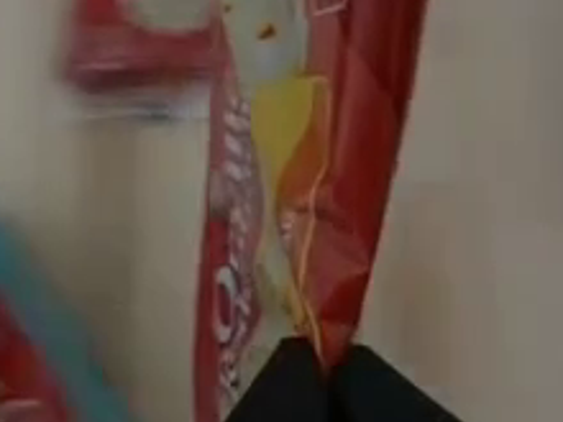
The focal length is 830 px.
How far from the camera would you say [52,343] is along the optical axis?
284 millimetres

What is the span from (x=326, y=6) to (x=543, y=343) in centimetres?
24.4

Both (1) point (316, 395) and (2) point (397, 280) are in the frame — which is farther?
(2) point (397, 280)

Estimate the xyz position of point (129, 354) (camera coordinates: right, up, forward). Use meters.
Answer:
(-0.065, -0.061, 0.349)

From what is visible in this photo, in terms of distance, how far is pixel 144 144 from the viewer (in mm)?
378

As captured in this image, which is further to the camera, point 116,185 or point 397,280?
point 116,185

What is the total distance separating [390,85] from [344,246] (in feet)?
0.064

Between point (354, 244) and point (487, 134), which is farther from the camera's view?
point (487, 134)

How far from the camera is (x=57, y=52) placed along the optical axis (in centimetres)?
40.3

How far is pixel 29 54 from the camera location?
0.407 metres

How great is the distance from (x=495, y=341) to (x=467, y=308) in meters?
0.017

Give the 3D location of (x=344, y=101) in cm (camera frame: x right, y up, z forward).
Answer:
(0.7, 1.3, 9.7)

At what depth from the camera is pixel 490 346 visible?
32.0 centimetres

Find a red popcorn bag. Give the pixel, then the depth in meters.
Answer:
[298,78], 0.111 meters

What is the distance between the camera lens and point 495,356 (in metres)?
0.318

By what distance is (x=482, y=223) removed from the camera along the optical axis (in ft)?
1.097

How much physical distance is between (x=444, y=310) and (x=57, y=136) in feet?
0.640

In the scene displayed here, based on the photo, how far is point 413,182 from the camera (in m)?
0.346
